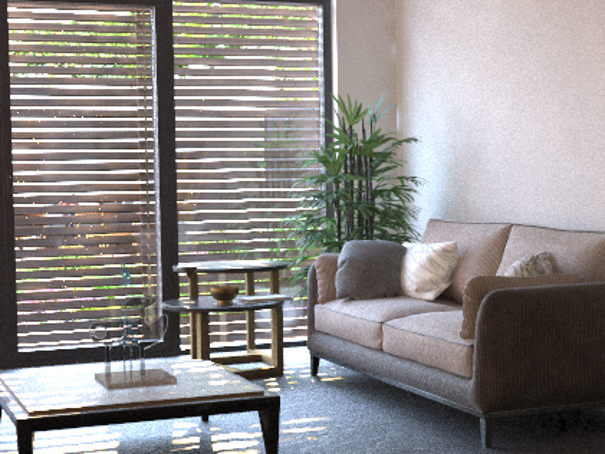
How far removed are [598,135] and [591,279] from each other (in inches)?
39.7

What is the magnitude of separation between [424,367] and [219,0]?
3559 mm

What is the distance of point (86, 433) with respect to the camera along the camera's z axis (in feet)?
19.8

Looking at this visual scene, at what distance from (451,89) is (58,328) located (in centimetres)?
296

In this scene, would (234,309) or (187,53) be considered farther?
(187,53)

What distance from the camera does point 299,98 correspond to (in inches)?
348

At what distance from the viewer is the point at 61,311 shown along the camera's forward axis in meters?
8.34

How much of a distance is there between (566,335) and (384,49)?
149 inches

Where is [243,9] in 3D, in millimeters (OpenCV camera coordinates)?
(-394, -1473, 8672)

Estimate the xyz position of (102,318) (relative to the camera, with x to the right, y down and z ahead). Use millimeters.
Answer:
(-1299, 597, 8427)

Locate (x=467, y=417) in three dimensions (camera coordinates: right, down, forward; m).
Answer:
(0.81, 0.93, 6.15)

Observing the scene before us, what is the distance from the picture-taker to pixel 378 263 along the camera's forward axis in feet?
23.4

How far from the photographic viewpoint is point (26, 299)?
826 centimetres

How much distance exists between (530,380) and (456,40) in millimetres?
3101

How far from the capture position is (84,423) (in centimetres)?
498

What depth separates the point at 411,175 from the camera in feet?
28.5

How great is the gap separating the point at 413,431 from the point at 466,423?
0.31 meters

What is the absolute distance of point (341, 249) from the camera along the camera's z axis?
810cm

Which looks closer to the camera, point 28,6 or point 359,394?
point 359,394

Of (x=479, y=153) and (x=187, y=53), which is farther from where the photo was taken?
(x=187, y=53)

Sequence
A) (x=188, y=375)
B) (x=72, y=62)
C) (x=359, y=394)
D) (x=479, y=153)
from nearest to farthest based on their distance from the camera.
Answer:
1. (x=188, y=375)
2. (x=359, y=394)
3. (x=479, y=153)
4. (x=72, y=62)

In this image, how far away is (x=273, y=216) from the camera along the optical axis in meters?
8.79

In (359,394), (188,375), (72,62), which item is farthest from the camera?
(72,62)
